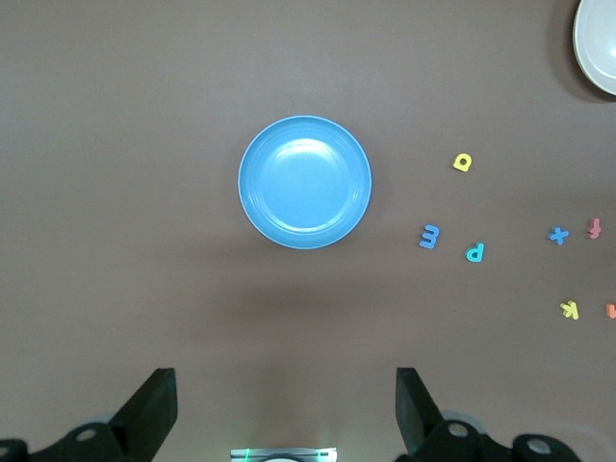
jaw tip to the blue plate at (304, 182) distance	43 cm
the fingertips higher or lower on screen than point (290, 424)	higher
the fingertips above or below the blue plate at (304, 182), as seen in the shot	below
